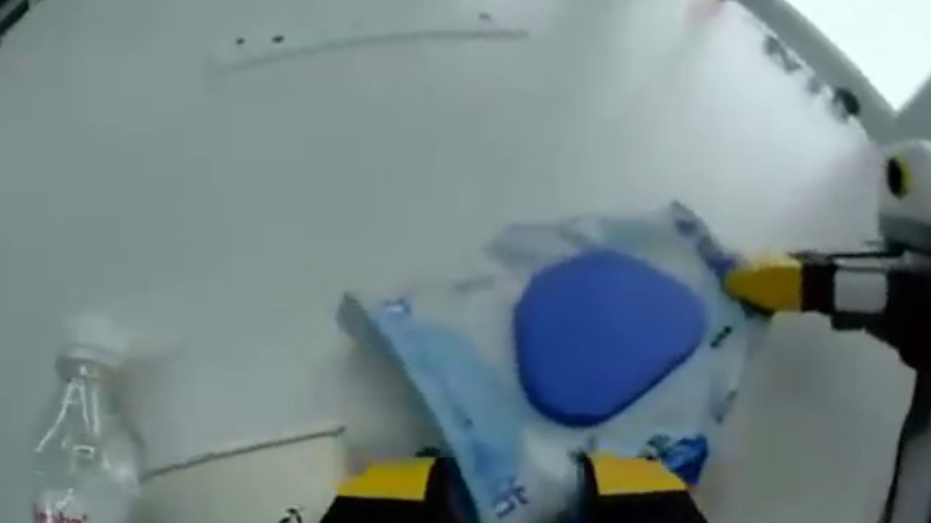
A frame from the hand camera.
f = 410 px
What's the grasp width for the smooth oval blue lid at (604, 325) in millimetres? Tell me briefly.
The smooth oval blue lid at (604, 325): about 70 millimeters.
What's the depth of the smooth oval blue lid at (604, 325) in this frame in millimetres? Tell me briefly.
I'd say 170 millimeters.
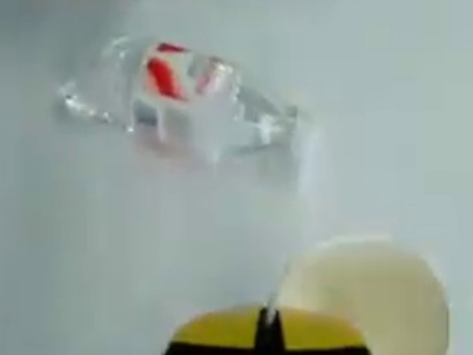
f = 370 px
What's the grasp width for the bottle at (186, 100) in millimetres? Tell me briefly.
The bottle at (186, 100): about 59 millimeters.
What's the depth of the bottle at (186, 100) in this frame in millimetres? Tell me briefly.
I'd say 202 millimeters.
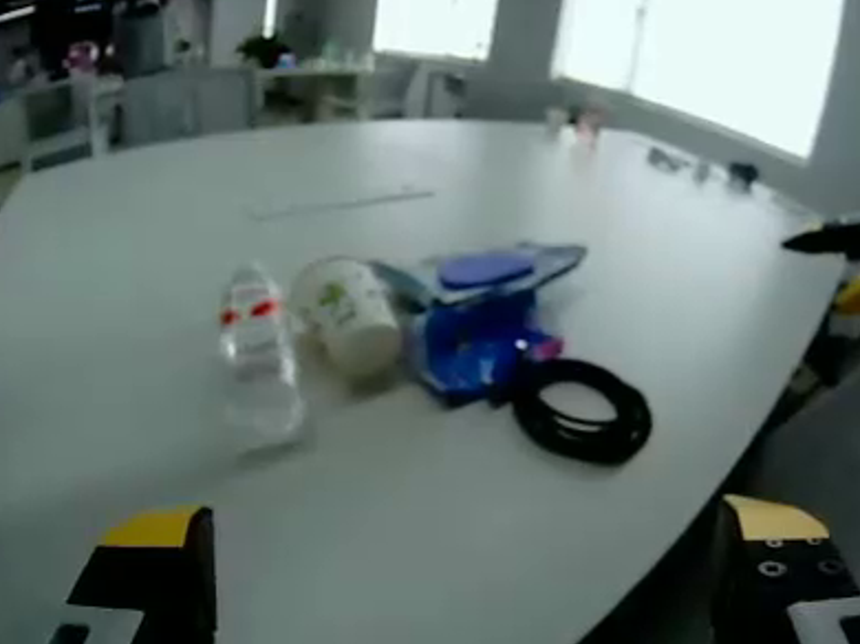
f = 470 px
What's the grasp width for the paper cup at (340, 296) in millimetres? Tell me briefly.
The paper cup at (340, 296): about 61 millimeters.
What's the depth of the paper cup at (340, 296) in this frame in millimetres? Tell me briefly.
I'd say 333 millimeters.
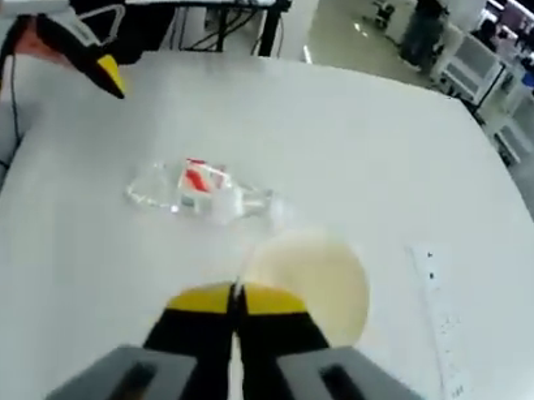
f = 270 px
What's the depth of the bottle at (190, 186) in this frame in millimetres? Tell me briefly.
I'd say 272 millimeters.
